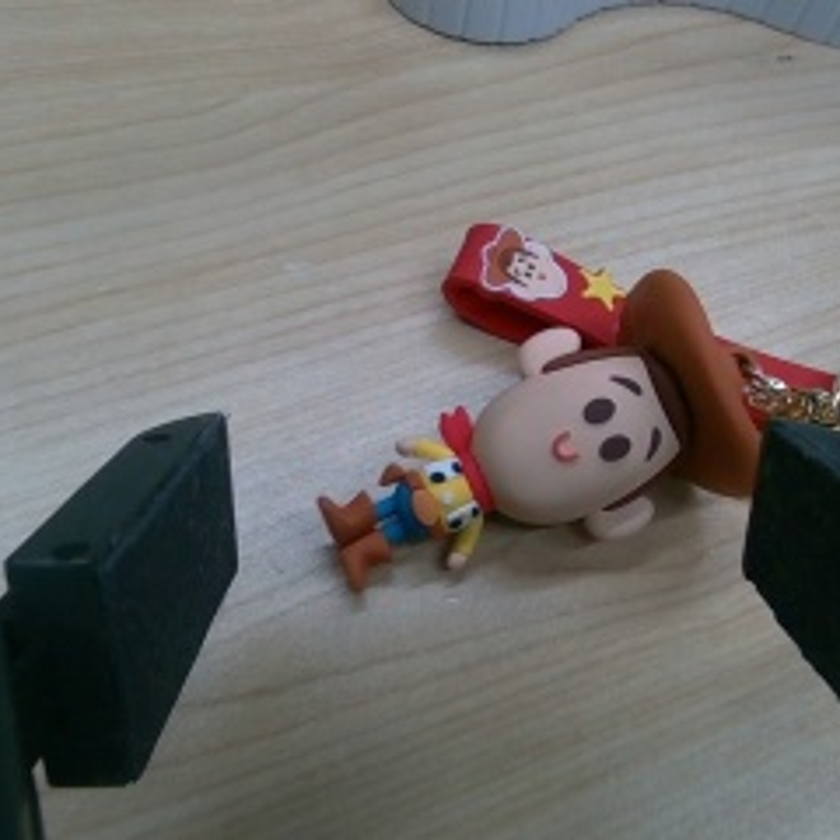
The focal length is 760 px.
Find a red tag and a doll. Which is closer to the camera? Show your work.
Red tag: at (519, 288), depth ≈ 14.4 cm
Doll: at (617, 414), depth ≈ 12.0 cm
Comparison: 12.0 < 14.4
Answer: doll
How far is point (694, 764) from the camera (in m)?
0.12
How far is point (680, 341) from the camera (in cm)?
12.4
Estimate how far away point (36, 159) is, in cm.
16.6
